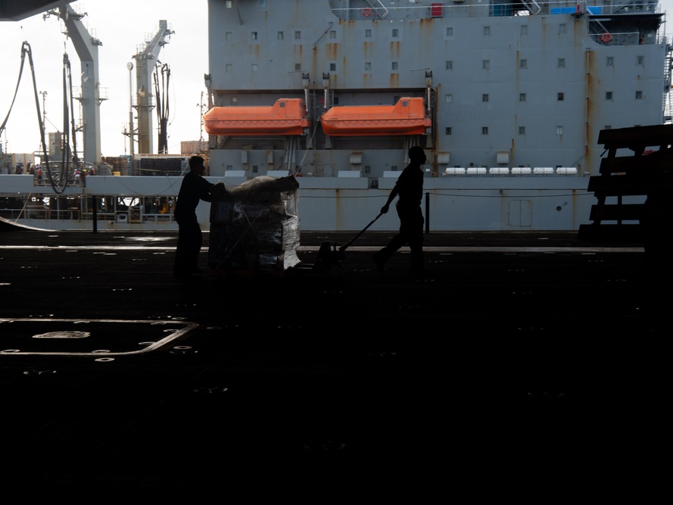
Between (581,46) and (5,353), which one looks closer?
(5,353)

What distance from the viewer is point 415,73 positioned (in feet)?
88.5

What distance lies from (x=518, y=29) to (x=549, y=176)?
6.06 meters

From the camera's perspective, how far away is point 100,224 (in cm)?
2747

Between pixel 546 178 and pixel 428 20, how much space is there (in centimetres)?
788

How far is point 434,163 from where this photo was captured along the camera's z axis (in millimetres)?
27003

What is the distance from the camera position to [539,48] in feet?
87.5

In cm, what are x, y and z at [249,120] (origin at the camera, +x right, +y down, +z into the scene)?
(-345, -524, 2666)

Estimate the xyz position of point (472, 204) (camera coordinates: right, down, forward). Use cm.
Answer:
(502, -180, 2515)

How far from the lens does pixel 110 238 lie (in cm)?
1570

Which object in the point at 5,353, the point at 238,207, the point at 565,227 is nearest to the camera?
the point at 5,353

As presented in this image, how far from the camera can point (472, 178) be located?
25135mm

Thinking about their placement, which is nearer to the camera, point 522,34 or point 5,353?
point 5,353

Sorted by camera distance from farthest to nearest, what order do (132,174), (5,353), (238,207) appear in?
(132,174) > (238,207) > (5,353)

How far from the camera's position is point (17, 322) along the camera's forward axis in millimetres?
4920

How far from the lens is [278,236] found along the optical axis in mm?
7711

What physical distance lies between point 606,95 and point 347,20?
10610 millimetres

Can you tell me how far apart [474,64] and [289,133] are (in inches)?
307

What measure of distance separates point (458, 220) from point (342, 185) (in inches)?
178

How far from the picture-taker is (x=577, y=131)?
26.7 metres

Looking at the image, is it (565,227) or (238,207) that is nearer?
(238,207)

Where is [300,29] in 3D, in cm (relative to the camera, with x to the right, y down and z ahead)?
(-147, -902, 2735)

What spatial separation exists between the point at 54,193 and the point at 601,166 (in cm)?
2439
